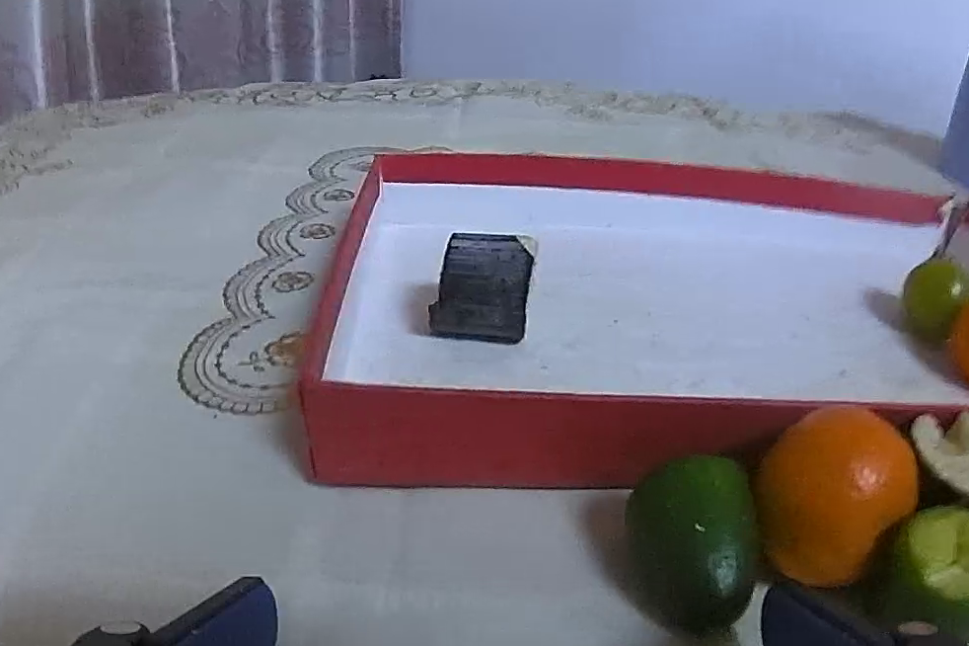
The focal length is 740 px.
Would the camera flash's light be stronger by the time it reached the avocado than at the small green fruit near <936, 293>?
A: no
B: yes
Answer: B
If someone behind the camera can't find the avocado, should I say check to the left or right of the small green fruit near <936, 293>?
A: right
B: left
Answer: B
In standard pixel coordinates, does the avocado have a smaller x-coordinate than the small green fruit near <936, 293>?
A: yes
B: no
Answer: A
